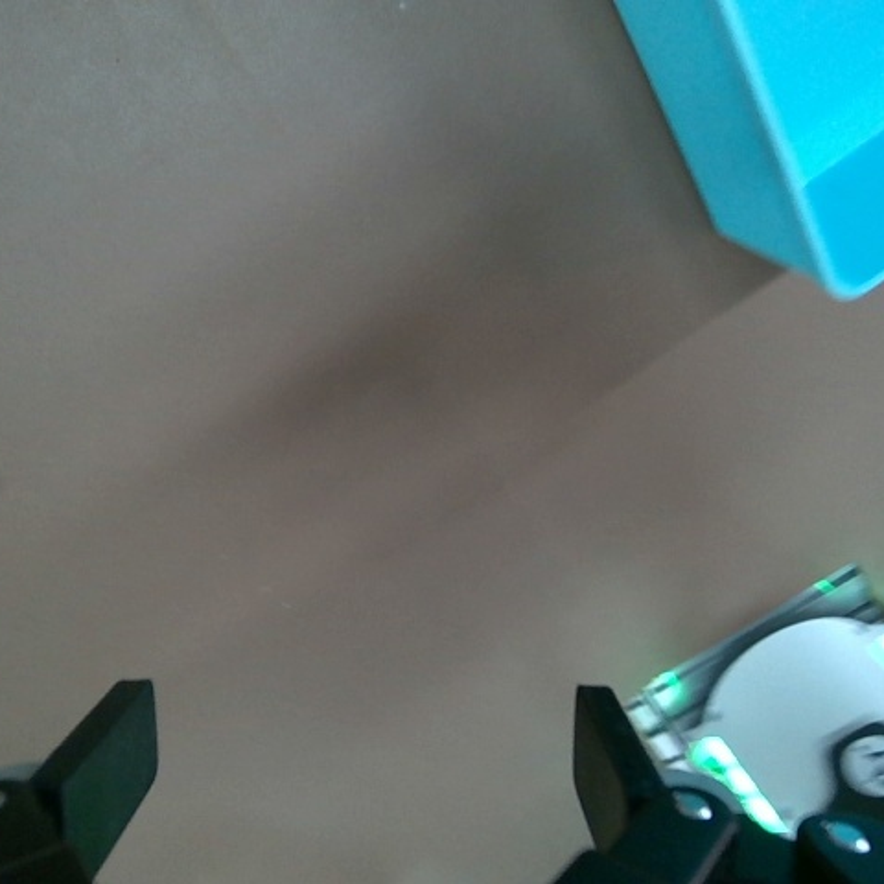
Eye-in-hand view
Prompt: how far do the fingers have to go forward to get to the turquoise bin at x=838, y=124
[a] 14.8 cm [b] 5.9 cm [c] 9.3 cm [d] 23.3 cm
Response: d

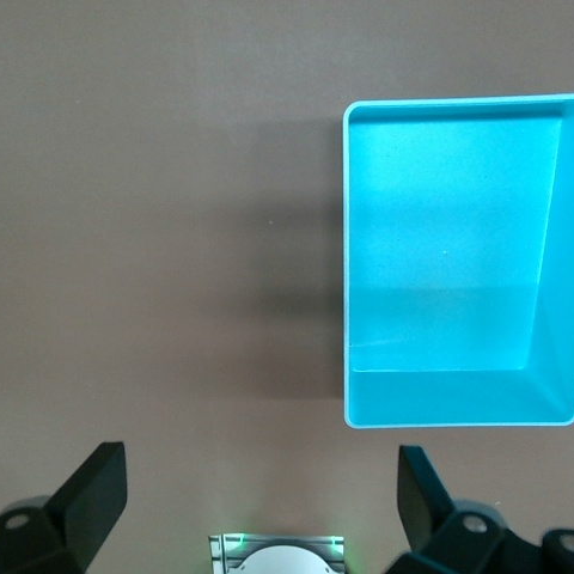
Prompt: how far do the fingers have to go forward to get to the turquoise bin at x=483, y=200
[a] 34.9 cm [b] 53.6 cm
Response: a

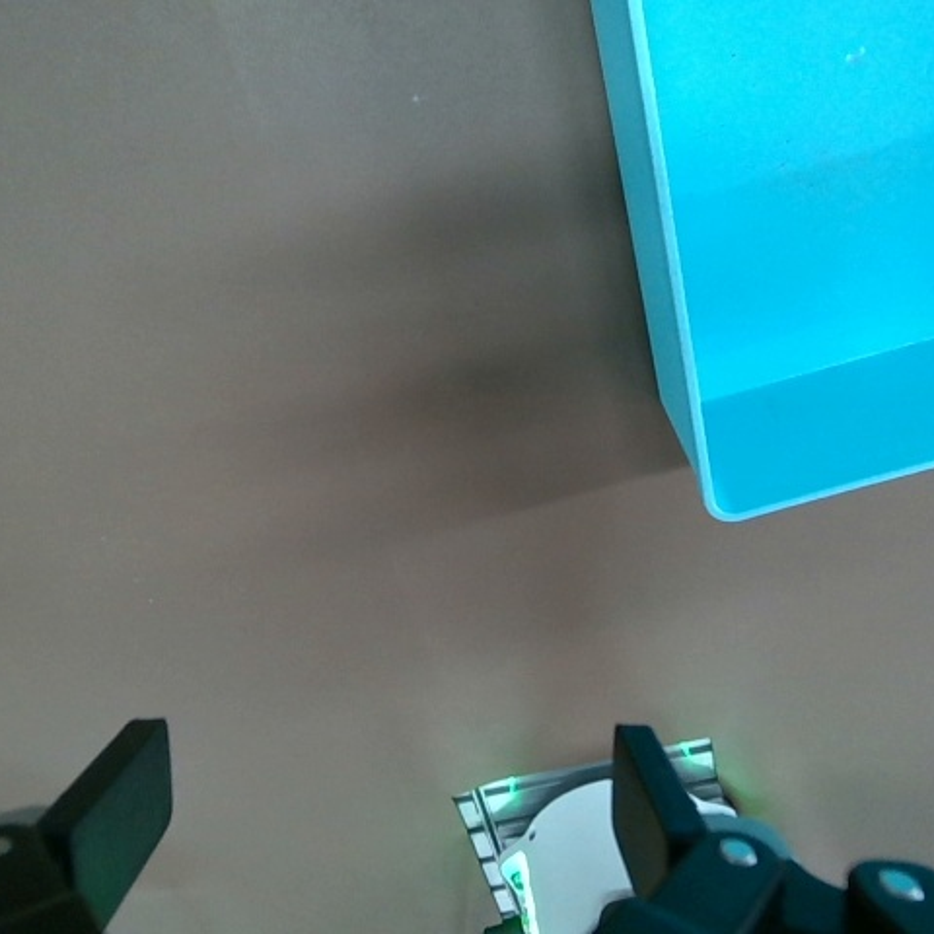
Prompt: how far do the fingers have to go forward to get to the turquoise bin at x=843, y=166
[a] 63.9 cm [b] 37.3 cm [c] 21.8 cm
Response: c

